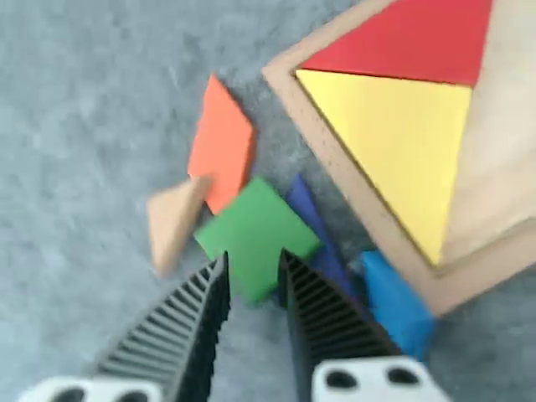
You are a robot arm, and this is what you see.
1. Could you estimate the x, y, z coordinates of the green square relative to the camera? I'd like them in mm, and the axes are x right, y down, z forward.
[-4, 13, 138]
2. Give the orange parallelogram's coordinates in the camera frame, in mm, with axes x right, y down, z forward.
[-19, -23, 158]
